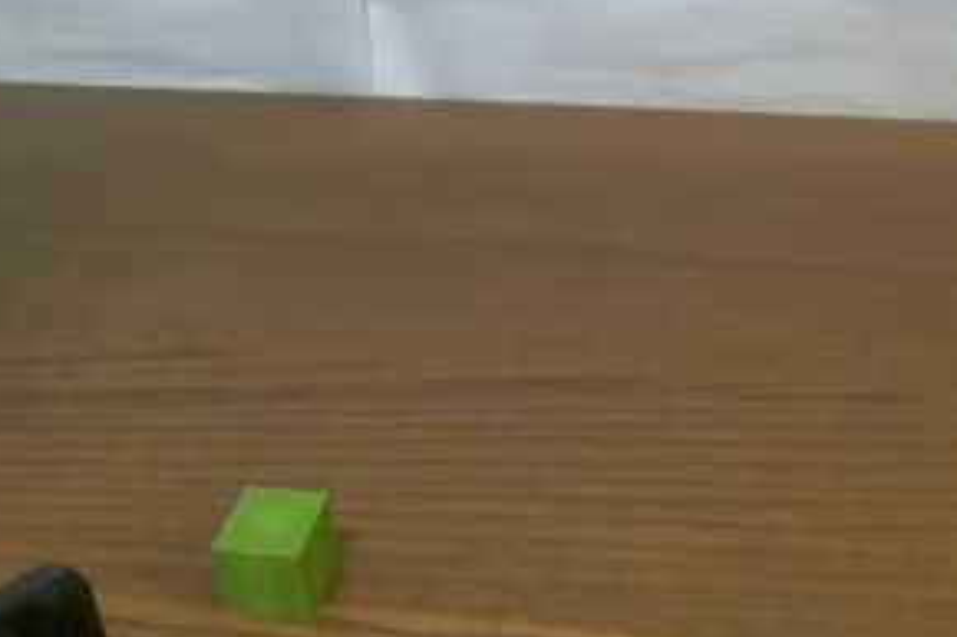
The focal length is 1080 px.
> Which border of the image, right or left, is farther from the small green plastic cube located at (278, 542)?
right
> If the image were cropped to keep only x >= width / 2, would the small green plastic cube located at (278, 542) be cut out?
yes
